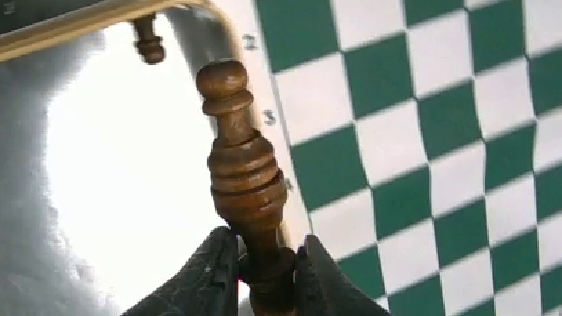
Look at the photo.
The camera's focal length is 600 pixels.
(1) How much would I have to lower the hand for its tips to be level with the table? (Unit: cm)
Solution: 13.5
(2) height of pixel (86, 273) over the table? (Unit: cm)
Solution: 0.0
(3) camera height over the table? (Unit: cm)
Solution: 26.2
